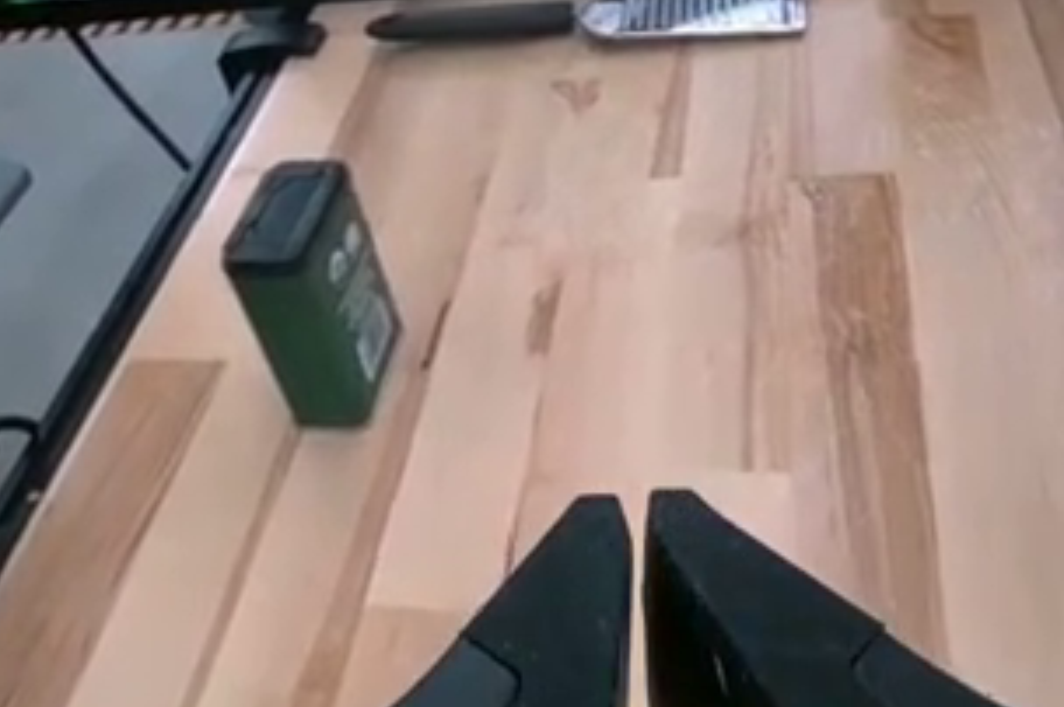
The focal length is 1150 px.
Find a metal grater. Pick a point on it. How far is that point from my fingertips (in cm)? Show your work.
Where the fingertips would meet: at (642, 543), depth ≈ 10.9 cm
Metal grater: at (722, 8), depth ≈ 58.9 cm
Forward = object depth − fingertip depth = 58.9 − 10.9 = 48.0 cm
Right of the fingertips ≈ 8.8 cm
Down from the fingertips ≈ -19.4 cm
Straight-line distance = √(forward² + right² + down²) = √(48.0² + 8.8² + (-19.4)²) = 52.5 cm
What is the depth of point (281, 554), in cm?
38.8
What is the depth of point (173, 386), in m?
0.46
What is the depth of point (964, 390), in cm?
38.8
